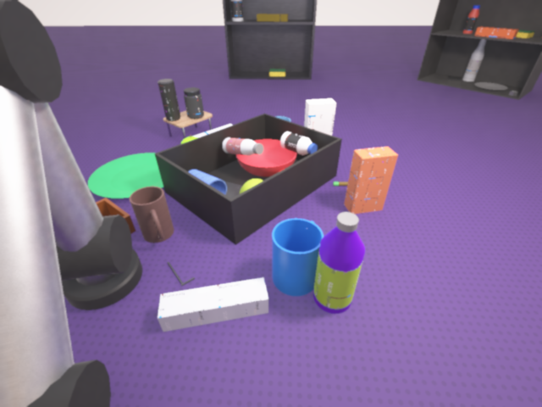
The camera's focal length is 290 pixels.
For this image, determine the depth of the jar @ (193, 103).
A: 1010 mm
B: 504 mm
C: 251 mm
A
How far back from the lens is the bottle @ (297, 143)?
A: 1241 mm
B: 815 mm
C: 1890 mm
B
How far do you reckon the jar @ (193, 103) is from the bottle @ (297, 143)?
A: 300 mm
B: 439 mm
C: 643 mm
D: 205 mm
B
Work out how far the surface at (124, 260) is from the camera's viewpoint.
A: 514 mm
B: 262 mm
A
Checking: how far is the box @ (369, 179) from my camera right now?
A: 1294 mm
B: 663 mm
B
